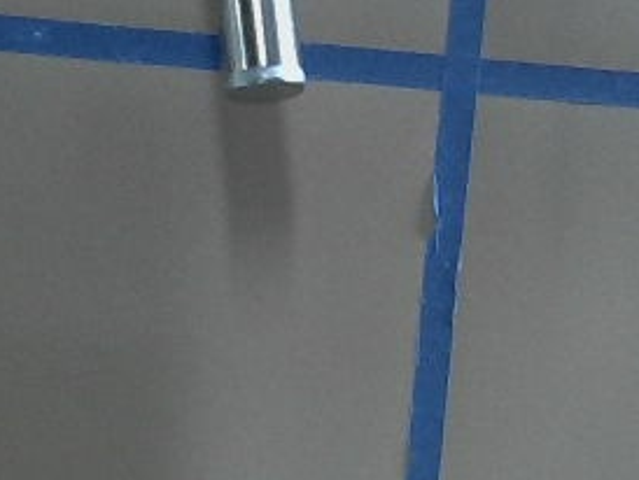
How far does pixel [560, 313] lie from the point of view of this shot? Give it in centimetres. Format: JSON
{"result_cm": 30.7}
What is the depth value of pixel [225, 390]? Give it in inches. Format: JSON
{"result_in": 12.0}
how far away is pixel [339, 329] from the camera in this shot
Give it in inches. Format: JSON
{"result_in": 12.1}
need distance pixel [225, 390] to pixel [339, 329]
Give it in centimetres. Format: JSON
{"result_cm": 3.7}
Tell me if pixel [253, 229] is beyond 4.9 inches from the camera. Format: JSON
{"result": true}
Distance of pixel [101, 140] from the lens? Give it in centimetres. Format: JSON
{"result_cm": 30.6}
